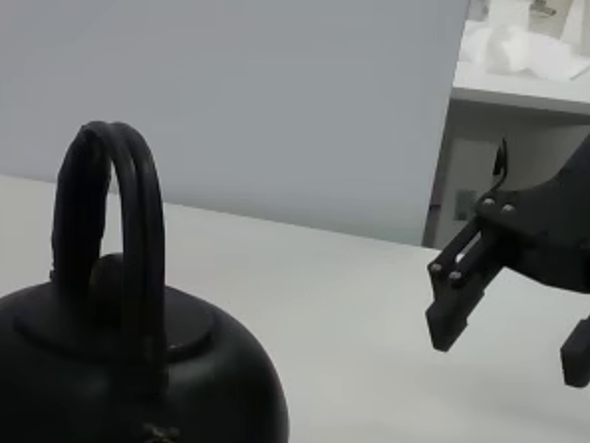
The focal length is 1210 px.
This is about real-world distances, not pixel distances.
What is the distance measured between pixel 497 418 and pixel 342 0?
1.104ft

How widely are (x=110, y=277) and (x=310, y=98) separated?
0.437m

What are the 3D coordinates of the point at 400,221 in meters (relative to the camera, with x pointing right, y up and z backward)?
(0.074, 0.000, -0.863)

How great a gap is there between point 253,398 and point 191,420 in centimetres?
2.7

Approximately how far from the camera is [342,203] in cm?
86.3

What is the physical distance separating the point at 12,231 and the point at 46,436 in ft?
1.310

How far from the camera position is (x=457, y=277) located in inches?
18.07

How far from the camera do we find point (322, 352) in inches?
25.47

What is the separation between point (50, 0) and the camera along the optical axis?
83.3 centimetres

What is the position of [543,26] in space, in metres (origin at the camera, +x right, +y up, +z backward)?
(0.433, 0.339, -2.185)

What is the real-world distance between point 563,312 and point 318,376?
206 millimetres

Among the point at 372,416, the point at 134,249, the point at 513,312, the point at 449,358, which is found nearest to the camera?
the point at 134,249

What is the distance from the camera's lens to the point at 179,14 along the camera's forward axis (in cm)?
83.0

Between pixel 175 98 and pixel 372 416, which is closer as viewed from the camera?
pixel 372 416

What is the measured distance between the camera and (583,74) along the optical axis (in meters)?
1.921

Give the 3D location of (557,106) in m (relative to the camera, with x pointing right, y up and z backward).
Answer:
(0.365, 0.160, -1.737)

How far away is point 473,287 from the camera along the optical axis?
46.3 cm

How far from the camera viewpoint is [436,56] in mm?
828

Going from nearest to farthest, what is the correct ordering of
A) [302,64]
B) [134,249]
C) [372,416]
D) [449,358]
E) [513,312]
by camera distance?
1. [134,249]
2. [372,416]
3. [449,358]
4. [513,312]
5. [302,64]

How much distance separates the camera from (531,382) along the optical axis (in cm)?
64.5

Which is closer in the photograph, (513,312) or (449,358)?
(449,358)

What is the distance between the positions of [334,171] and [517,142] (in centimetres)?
100.6

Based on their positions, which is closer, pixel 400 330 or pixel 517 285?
pixel 400 330
